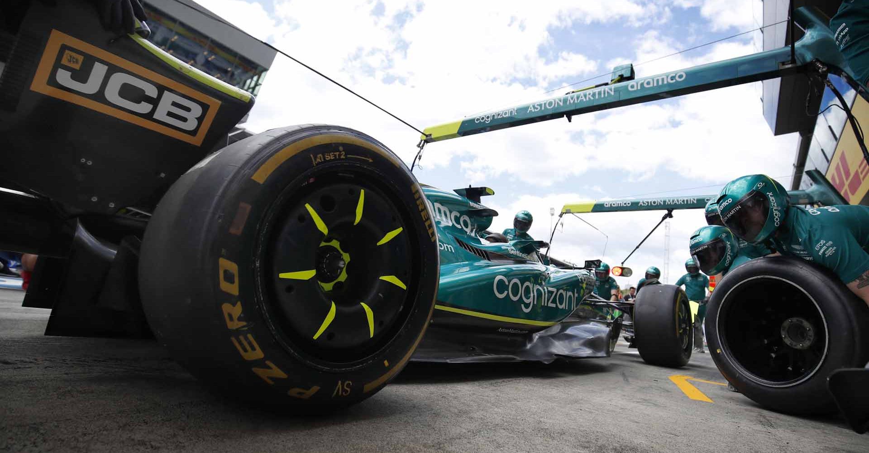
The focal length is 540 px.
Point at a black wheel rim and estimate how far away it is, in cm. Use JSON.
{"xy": [338, 266], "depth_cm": 132.1}
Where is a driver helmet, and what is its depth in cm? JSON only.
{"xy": [752, 207], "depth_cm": 218.0}
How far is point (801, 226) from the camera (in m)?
2.173
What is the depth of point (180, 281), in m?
1.130
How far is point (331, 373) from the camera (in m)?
1.253
